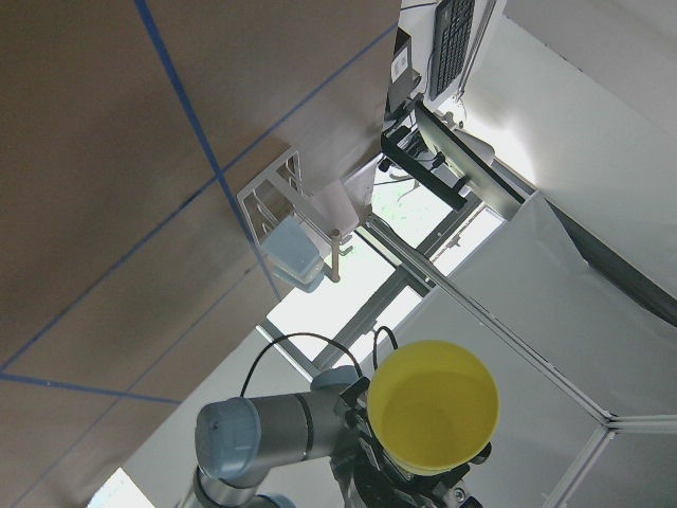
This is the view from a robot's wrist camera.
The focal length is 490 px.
Question: Tell me the distance between the camera and the surface at (95, 196).
(1) 37.8 centimeters
(2) 56.0 centimeters
Answer: 2

Question: Tell me how far into the scene the surface at (353, 23) sits, measured from the camera.
(1) 123.0 centimeters
(2) 72.3 centimeters
Answer: 2

Question: Is the surface at (282, 83) farther from the camera than the surface at (191, 256), or is it the other way around?
(1) the surface at (191, 256)
(2) the surface at (282, 83)
Answer: 1

